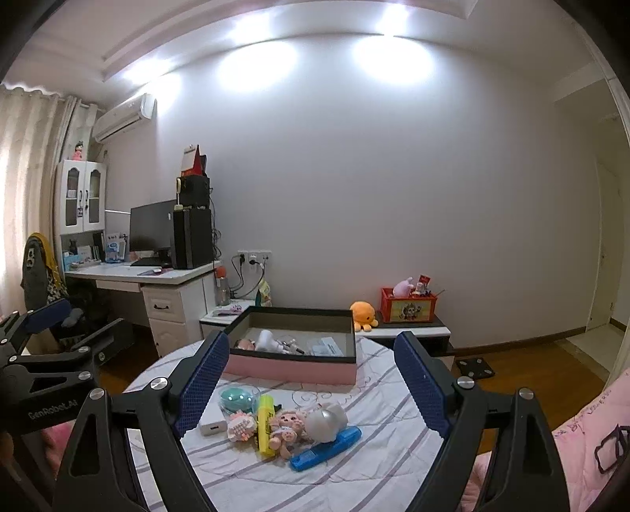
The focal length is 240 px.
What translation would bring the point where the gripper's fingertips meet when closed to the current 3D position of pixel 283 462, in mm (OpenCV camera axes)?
(-33, 200, 97)

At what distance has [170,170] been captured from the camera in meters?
1.577

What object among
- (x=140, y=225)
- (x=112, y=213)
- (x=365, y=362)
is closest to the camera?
(x=365, y=362)

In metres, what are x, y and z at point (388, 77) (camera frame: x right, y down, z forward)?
(0.567, -1.376, 1.268)

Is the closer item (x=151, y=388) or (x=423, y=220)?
(x=151, y=388)

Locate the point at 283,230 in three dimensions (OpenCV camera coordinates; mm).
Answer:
(-169, -256, 1555)

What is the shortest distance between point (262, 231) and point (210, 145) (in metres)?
0.779

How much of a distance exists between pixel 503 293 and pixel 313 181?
165.7 cm

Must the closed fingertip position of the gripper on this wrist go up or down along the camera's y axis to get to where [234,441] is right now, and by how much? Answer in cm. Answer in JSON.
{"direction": "down", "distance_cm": 18.6}

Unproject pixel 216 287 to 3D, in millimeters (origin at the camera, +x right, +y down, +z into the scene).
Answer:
(-617, 116, 1531)

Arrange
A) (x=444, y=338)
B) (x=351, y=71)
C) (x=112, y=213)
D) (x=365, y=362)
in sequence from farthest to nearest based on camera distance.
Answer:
(x=112, y=213), (x=351, y=71), (x=444, y=338), (x=365, y=362)

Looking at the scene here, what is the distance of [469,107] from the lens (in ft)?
4.001

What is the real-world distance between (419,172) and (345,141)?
518 millimetres

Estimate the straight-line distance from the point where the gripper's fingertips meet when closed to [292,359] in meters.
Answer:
0.294

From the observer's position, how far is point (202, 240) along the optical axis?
56.35 inches

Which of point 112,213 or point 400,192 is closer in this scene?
point 400,192

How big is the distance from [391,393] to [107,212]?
268.2 cm

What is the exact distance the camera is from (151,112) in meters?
1.486

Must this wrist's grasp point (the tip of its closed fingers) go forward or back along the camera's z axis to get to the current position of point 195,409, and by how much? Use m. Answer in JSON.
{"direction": "back", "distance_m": 0.058}

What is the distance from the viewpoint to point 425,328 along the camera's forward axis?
125.6 cm

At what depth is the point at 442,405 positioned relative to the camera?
6.4cm

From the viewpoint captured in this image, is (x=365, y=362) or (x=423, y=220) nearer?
(x=365, y=362)

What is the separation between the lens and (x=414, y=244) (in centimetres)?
147.2

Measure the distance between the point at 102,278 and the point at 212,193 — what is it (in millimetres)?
998

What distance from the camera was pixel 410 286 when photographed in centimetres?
135.2

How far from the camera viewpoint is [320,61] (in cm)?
129.9

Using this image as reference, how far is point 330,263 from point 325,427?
4.388 ft
